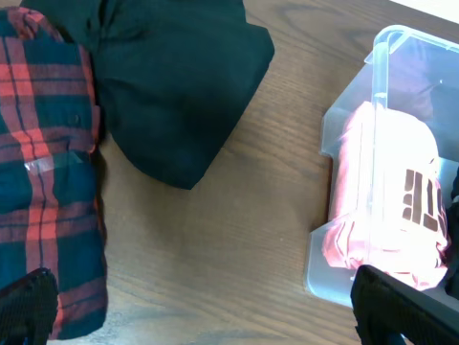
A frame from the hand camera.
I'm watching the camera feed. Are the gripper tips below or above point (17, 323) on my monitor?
Above.

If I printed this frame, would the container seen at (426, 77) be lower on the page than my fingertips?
No.

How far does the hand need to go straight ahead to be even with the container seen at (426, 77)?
0.265 meters.

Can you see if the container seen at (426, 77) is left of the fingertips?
No.

